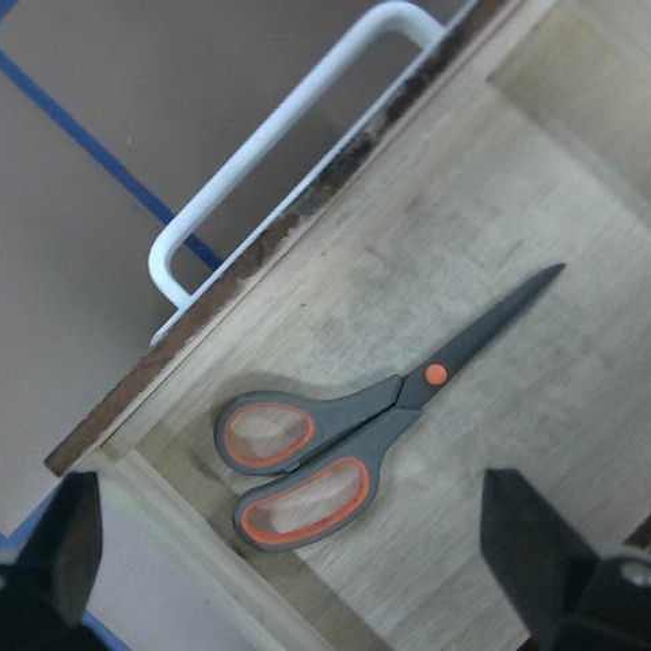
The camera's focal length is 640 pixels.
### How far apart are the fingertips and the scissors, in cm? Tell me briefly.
Something like 12.6 cm.

